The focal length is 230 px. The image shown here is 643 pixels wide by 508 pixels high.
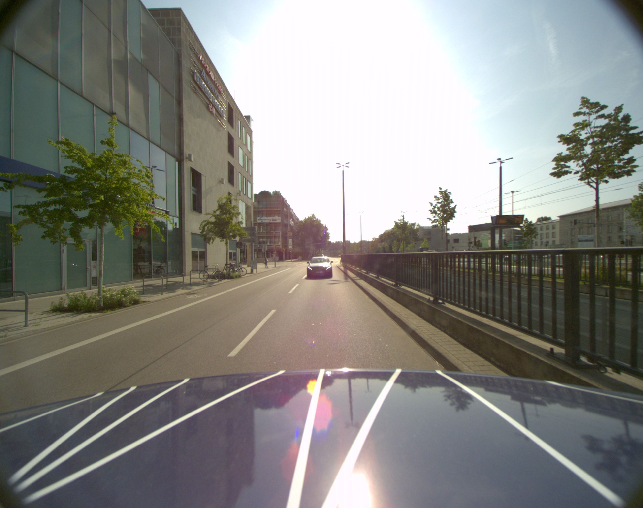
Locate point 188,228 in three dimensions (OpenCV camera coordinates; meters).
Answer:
(-10.85, -2.30, 18.23)

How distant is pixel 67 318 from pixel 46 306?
279 cm

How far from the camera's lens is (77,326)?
6.02 meters

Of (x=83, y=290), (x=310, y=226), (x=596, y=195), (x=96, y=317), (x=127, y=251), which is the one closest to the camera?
(x=96, y=317)

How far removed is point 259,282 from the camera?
15.2 m

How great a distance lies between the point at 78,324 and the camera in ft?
20.3

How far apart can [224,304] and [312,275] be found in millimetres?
7733

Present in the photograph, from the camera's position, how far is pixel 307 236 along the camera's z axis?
7687 cm

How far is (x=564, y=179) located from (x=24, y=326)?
55.7 ft

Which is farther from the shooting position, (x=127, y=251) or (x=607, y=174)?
(x=127, y=251)

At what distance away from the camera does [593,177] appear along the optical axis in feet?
23.2

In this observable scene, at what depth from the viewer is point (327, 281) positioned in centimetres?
1393

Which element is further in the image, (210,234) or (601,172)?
(210,234)

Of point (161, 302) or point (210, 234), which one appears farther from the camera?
point (210, 234)

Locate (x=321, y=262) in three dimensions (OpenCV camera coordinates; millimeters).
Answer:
(-84, 473, 18767)

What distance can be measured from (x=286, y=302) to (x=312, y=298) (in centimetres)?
109

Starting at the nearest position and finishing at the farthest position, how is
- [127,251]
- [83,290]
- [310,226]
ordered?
[83,290] → [127,251] → [310,226]

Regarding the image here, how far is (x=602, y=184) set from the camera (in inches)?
305

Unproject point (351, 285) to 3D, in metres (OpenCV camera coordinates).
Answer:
(1.52, 1.53, 12.10)

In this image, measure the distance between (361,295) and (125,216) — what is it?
9.21 m

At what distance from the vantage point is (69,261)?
32.8 feet

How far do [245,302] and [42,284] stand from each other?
828cm

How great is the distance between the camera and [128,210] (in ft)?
25.9
